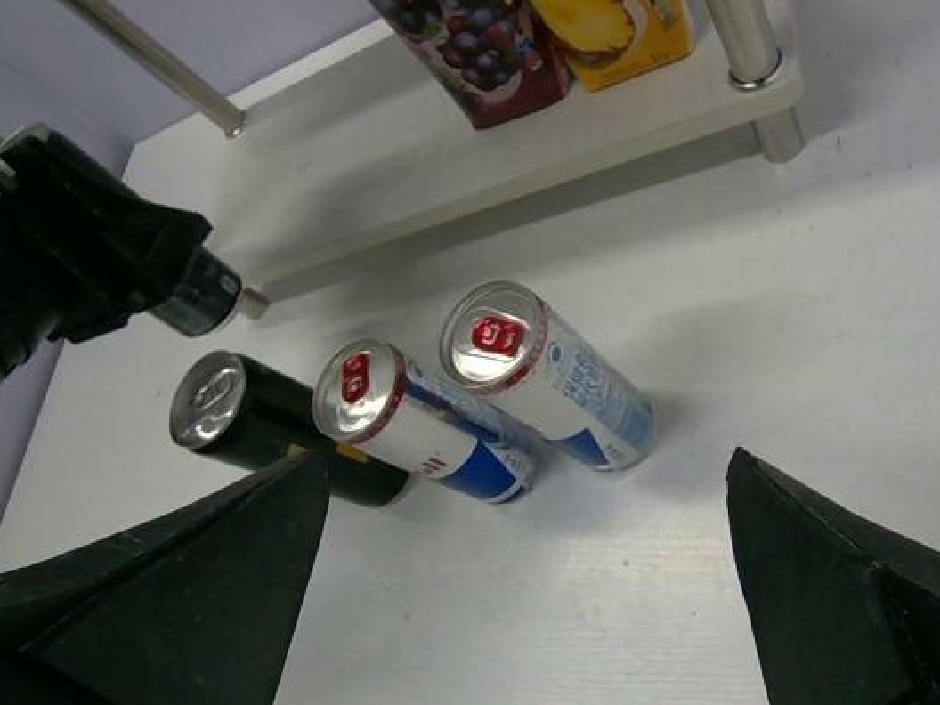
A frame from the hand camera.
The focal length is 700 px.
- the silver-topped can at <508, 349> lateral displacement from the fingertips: left by 12 millimetres
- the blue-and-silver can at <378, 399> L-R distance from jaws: left by 73 millimetres
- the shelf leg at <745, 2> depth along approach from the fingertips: 265 millimetres
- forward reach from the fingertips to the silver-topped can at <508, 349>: 117 millimetres
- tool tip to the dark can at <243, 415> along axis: 130 millimetres
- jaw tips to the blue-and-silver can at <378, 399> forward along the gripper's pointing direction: 117 millimetres
